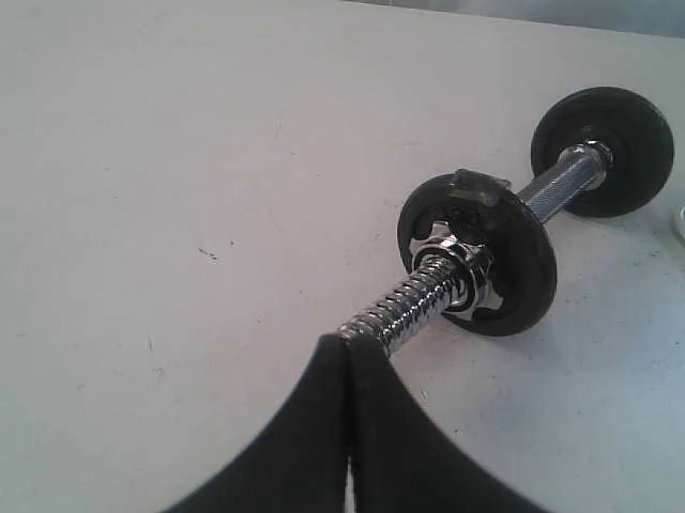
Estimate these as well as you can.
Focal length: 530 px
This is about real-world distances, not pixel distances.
Judging from the image, how far is pixel (480, 292) from pixel (224, 436)?
13.6 cm.
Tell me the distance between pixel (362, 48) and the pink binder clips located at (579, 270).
No pink binder clips in this image.
Point to the dumbbell bar.
(412, 304)
